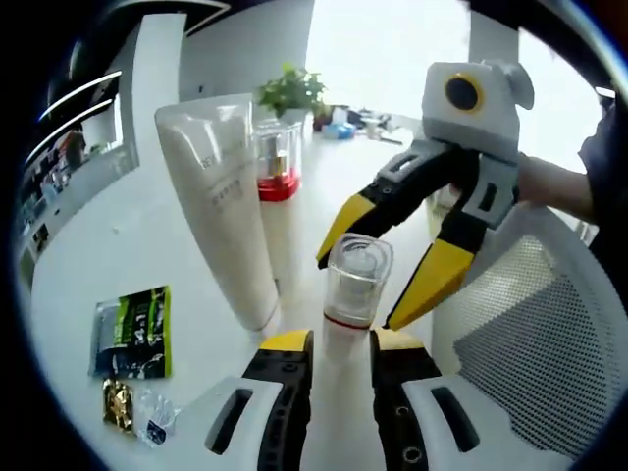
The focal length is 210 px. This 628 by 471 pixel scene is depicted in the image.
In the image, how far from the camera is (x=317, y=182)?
44.2cm

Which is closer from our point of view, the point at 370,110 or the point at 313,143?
the point at 313,143

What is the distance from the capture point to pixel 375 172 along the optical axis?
0.524 meters

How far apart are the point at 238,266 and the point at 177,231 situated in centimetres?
27.5

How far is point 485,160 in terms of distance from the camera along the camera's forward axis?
0.341ft

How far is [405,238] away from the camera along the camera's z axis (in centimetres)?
30.6

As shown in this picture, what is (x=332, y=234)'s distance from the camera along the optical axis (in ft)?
0.392

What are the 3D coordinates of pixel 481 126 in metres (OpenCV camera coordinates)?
(0.093, -0.073, 0.091)

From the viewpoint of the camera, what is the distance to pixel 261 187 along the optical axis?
124mm

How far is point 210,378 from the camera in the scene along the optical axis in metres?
0.129

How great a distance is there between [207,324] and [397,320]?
18.6 cm

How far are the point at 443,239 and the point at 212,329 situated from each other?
20.9 cm

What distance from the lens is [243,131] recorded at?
0.287 ft

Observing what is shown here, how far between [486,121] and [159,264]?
381 millimetres

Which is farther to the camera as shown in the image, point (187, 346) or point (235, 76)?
point (235, 76)

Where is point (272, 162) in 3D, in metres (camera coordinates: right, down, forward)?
(-0.039, -0.050, 0.120)

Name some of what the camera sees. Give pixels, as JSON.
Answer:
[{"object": "small bottle", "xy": [345, 314]}]

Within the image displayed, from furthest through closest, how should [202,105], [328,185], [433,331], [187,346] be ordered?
[328,185] > [433,331] > [187,346] > [202,105]
